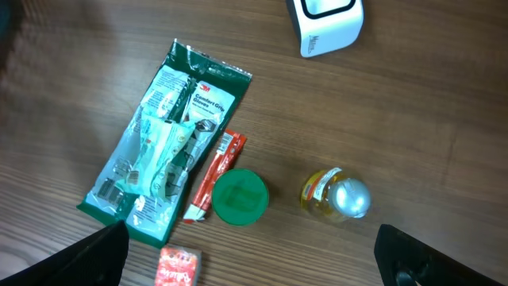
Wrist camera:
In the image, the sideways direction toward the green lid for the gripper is left.
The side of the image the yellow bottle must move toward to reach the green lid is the left.
